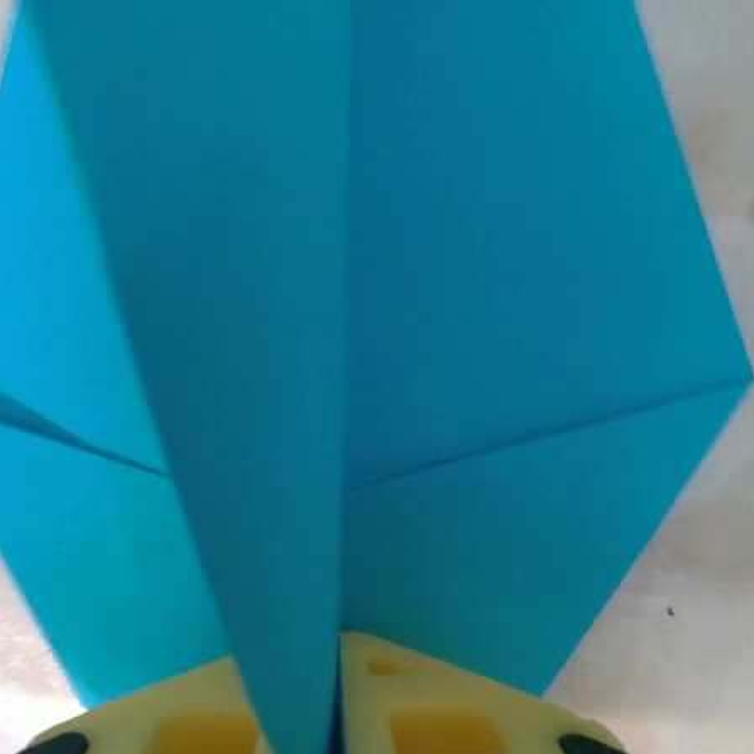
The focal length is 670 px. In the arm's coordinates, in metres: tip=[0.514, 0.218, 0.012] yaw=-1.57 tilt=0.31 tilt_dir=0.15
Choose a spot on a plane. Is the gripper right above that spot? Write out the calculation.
Plane: at (458, 338)
Where the gripper would land: (328, 664)
Offset right in the picture ≈ 0.016 m
Offset up in the picture ≈ 0.046 m
Picture right, in the arm's axes = (cos(yaw), sin(yaw)) = (cos(-1.57), sin(-1.57)) = (0.001, -1.000)
Picture up, in the arm's axes = (-sin(yaw), cos(yaw)) = (1.000, 0.001)
Move = offset right × picture right + offset up × picture up = 0.016 × (0.001, -1.000) + 0.046 × (1.000, 0.001) = (0.046, -0.016) m
Target = tip + move = (0.514, 0.218) + (0.046, -0.016) = (0.560, 0.202) m
Length of the move = √(0.046² + (-0.016)²) = 0.049 m
Lined up (within 0.02 m)? 0.049 ≥ 0.02, so no
